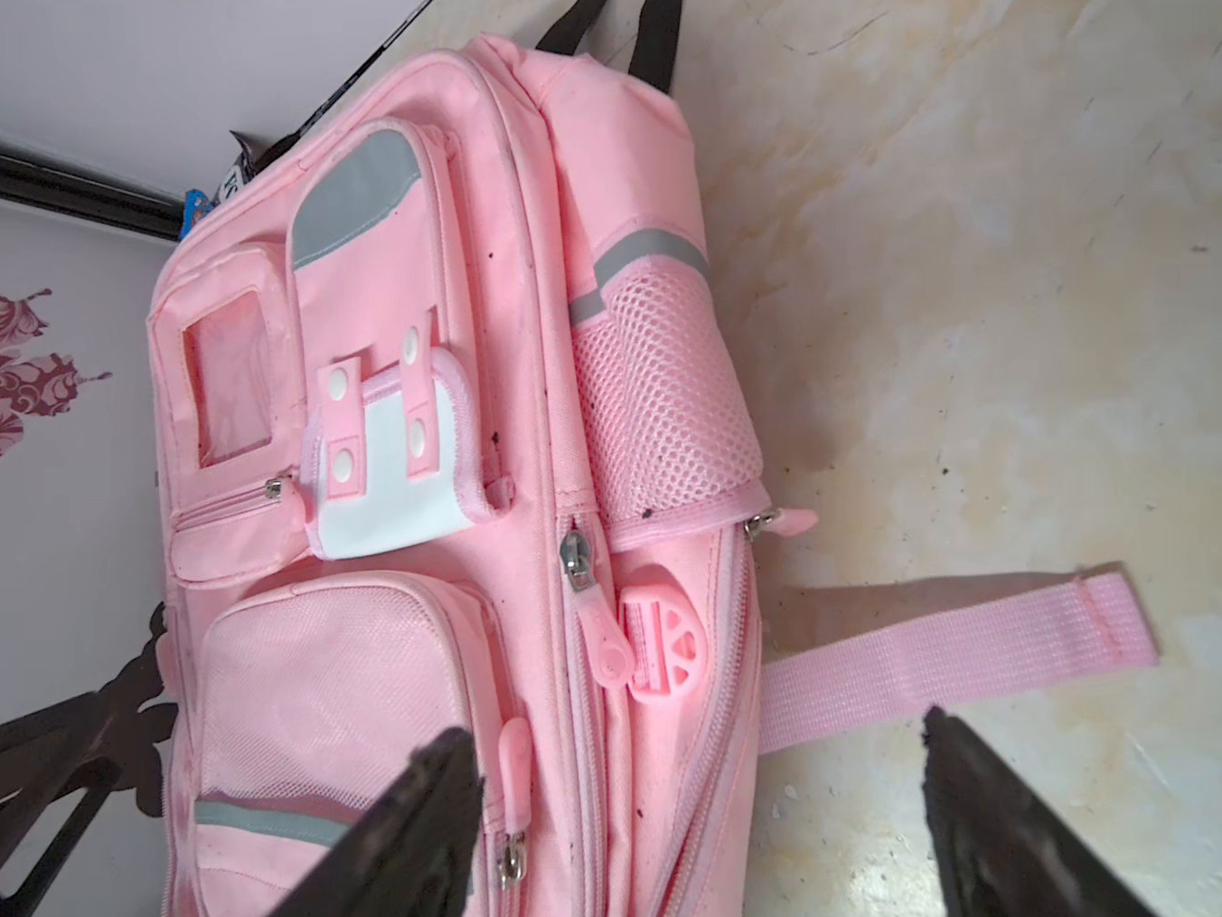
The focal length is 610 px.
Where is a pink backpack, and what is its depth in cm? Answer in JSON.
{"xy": [468, 507], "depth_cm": 21.1}
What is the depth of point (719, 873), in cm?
17.9
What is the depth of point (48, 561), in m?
0.589
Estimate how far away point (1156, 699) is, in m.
0.180
